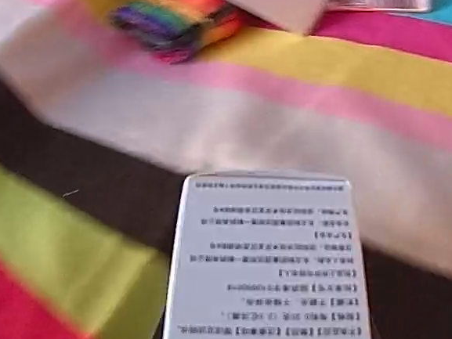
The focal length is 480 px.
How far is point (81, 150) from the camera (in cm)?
27.0
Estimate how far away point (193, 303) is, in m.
0.090
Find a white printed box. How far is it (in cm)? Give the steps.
Position in the image: (265, 323)
Edges: (161, 330), (371, 330)
Span in pixels = 371 - 161 = 210 px
True span ≈ 3.9 cm
Depth = focal length · true span / span in pixels = 480 · 3.9 / 210 = 8.9 cm
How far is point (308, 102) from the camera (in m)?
0.254
